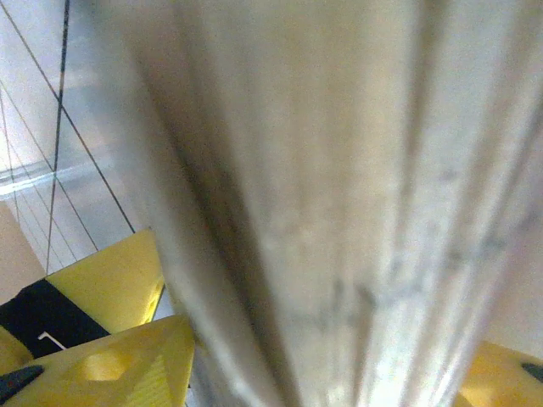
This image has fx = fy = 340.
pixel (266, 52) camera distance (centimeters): 8
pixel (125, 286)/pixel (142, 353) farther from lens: pixel (125, 286)
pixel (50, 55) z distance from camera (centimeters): 19
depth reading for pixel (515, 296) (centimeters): 7
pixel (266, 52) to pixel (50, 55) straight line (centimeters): 17
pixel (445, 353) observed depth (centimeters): 7
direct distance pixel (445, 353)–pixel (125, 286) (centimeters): 15
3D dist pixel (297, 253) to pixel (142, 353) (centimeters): 6
